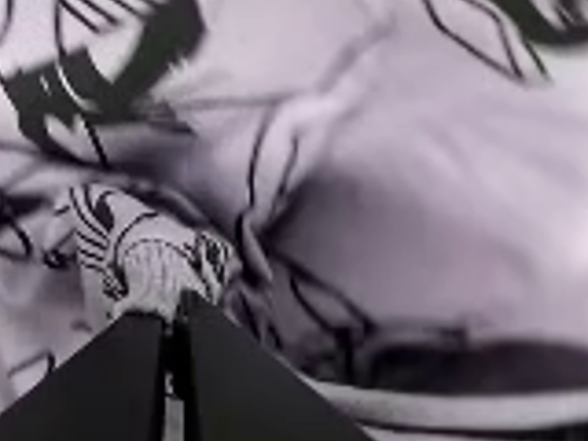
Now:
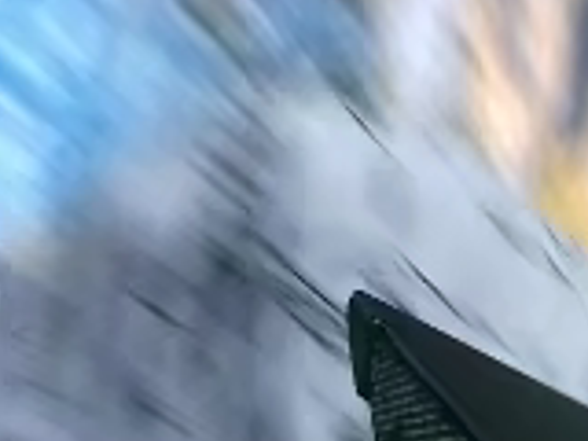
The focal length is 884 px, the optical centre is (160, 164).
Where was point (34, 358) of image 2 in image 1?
out of view
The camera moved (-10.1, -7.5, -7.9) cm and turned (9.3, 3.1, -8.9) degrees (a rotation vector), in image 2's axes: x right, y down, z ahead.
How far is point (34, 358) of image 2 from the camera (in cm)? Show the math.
Same point in image 1: out of view, so can't triangulate
Depth by eye ≈ 31.0 cm
